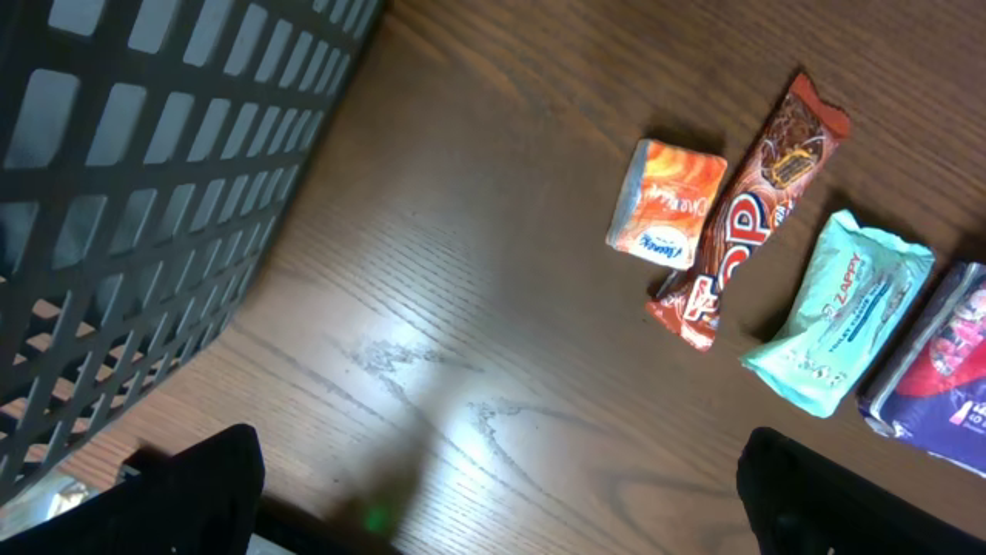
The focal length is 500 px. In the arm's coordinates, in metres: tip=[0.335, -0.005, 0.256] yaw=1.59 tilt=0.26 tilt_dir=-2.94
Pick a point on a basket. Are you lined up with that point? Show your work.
Basket: pixel (140, 184)
Where the gripper would land: (513, 249)
Gap right in the picture ≈ -0.128 m
Gap up in the picture ≈ 0.047 m
Picture right, in the arm's axes = (cos(yaw), sin(yaw)) = (cos(1.59), sin(1.59)) = (-0.019, 1.000)
Picture up, in the arm's axes = (-sin(yaw), cos(yaw)) = (-1.000, -0.019)
Move = gap right × picture right + gap up × picture up = -0.128 × (-0.019, 1.000) + 0.047 × (-1.000, -0.019) = (-0.045, -0.129) m
Goal = tip + move = (0.335, -0.005) + (-0.045, -0.129) = (0.290, -0.134) m
Length of the move = √((-0.045)² + (-0.129)²) = 0.137 m
Lined up (within 0.02 m)? 0.137 ≥ 0.02, so no
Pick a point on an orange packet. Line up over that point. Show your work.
Orange packet: pixel (667, 201)
Where the gripper would land: (513, 249)
Gap right in the picture ≈ 0.096 m
Gap up in the picture ≈ 0.037 m
Picture right, in the arm's axes = (cos(yaw), sin(yaw)) = (cos(1.59), sin(1.59)) = (-0.019, 1.000)
Picture up, in the arm's axes = (-sin(yaw), cos(yaw)) = (-1.000, -0.019)
Move = gap right × picture right + gap up × picture up = 0.096 × (-0.019, 1.000) + 0.037 × (-1.000, -0.019) = (-0.039, 0.095) m
Goal = tip + move = (0.335, -0.005) + (-0.039, 0.095) = (0.296, 0.090) m
Length of the move = √((-0.039)² + 0.095²) = 0.103 m
Already lined up (within 0.02 m)? 0.103 ≥ 0.02, so no
